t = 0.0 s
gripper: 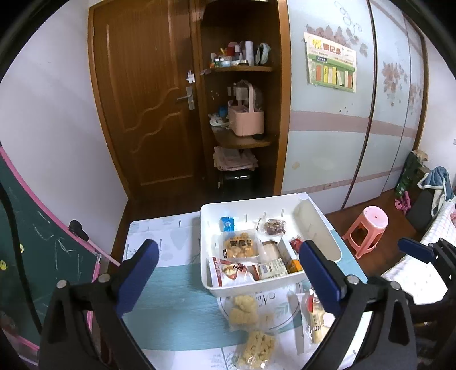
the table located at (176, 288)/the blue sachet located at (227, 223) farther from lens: the blue sachet
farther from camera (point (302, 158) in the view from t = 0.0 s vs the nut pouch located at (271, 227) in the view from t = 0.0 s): point (302, 158) in the view from t = 0.0 s
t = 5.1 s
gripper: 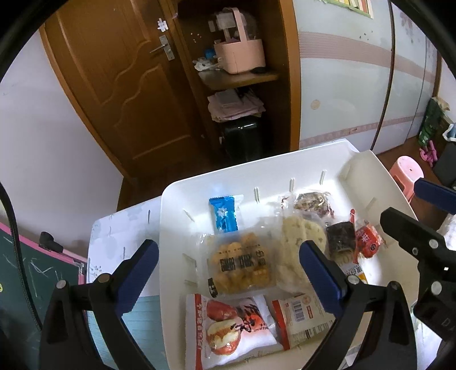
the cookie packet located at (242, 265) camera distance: 0.192 m
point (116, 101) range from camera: 0.937 m
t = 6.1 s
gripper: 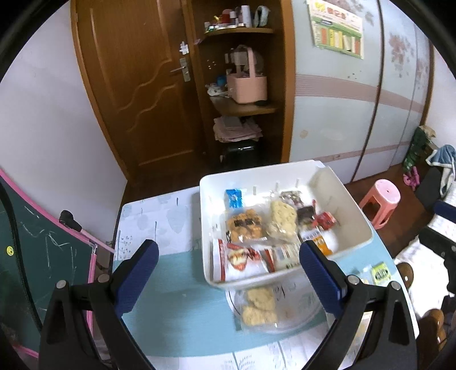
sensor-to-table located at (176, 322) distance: 0.257 m
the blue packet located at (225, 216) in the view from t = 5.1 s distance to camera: 0.249 m
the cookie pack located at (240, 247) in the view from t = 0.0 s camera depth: 0.420 m
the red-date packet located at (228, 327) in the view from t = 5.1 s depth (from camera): 0.136 m
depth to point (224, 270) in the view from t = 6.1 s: 0.258 m
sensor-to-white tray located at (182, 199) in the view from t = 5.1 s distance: 0.251 m
